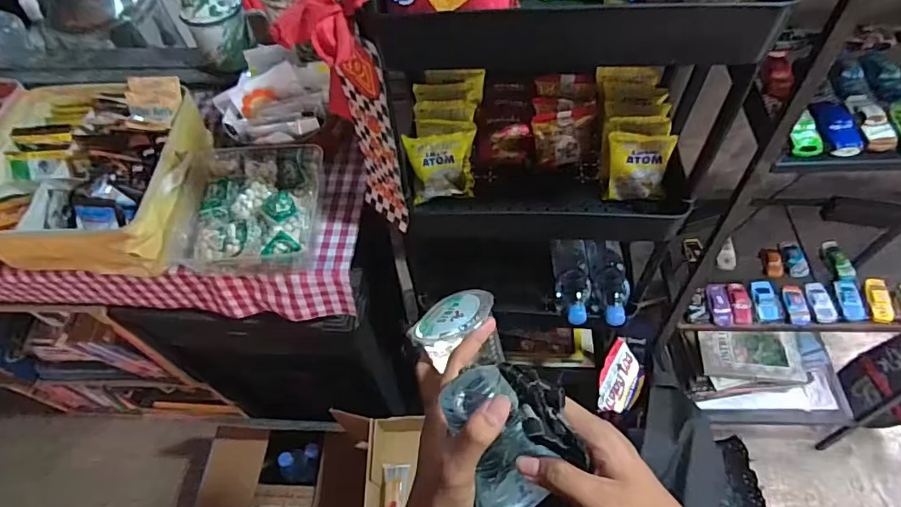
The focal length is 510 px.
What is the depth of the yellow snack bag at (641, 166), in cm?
74.8
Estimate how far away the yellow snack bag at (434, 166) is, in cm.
77.9
